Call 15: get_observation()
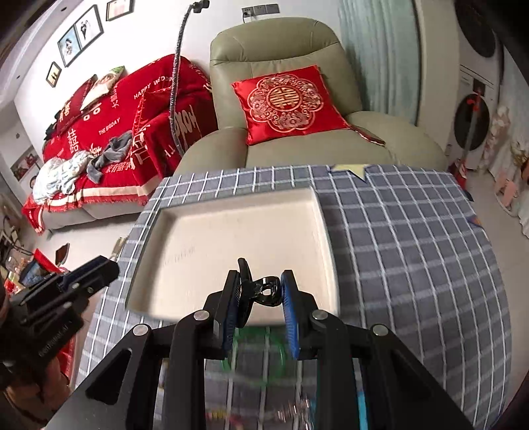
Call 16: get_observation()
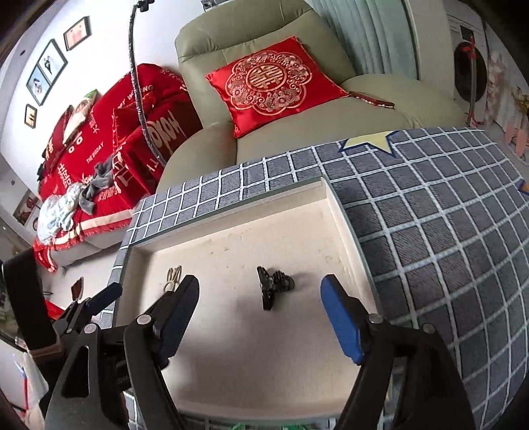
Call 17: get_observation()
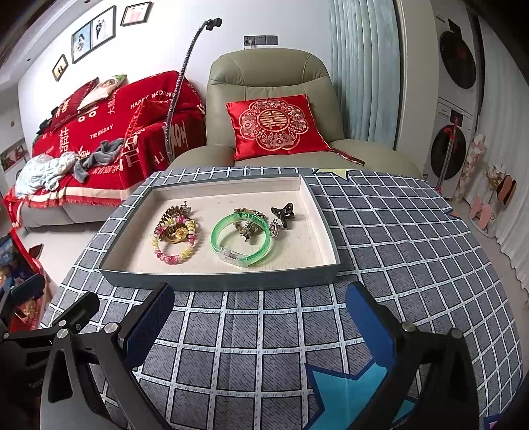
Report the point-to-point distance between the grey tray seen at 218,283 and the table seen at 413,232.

31.0 centimeters

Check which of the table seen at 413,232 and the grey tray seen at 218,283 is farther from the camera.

the table

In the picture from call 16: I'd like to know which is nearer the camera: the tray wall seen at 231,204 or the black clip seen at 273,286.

the black clip

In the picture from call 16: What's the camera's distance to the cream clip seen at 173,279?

23.5 centimeters

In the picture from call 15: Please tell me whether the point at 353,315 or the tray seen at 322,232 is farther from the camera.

the tray seen at 322,232

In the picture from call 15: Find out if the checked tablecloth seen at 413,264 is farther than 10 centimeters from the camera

yes

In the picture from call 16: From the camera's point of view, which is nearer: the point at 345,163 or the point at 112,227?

the point at 345,163

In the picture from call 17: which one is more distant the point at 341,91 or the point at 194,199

the point at 341,91

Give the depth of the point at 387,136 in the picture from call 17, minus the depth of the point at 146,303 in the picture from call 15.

53.9 centimeters

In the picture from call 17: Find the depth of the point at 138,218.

30.2 centimeters

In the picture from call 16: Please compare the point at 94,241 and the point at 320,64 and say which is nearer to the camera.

the point at 320,64

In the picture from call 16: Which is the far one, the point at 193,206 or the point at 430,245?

the point at 193,206

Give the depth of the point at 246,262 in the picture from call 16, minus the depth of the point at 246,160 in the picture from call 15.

-48.1 centimeters

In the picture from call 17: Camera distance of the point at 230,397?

12.6 centimeters

